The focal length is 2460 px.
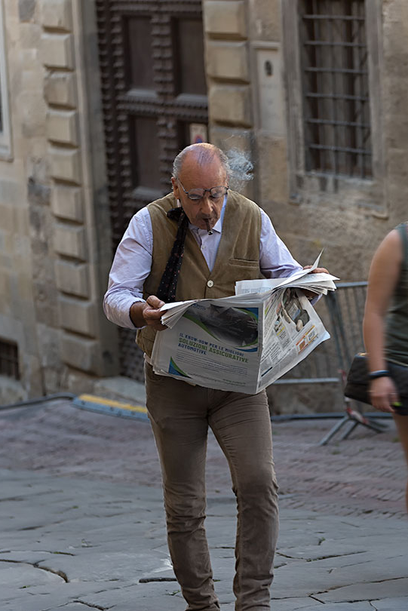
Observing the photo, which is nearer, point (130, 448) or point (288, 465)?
point (288, 465)

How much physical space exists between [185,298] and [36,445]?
1237cm

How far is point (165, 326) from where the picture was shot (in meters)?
7.88

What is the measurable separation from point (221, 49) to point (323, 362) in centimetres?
291

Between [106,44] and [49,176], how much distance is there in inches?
87.9

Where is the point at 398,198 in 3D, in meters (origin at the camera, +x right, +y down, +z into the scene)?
(1.41, -0.78, 17.81)

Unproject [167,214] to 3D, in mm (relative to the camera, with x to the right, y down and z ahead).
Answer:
(-122, -301, 8151)

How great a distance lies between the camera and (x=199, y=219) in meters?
7.99

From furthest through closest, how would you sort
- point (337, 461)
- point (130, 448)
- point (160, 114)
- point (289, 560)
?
point (160, 114), point (130, 448), point (337, 461), point (289, 560)

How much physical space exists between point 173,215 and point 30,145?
60.5ft

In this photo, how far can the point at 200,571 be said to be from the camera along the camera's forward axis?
828cm

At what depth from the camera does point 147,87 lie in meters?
23.7

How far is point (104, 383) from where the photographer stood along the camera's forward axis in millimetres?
25171

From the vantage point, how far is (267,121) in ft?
66.1

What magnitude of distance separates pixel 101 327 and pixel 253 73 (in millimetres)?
5771

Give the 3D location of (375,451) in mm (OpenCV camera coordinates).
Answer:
(1119, 954, 16084)

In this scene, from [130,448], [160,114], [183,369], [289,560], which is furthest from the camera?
[160,114]

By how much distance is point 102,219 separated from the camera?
2513 cm

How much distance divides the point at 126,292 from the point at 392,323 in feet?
4.34

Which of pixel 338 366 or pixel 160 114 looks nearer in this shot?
pixel 338 366

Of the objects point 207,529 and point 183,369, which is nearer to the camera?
point 183,369

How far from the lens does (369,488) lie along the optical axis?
14.1 metres

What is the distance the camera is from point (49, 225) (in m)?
26.4
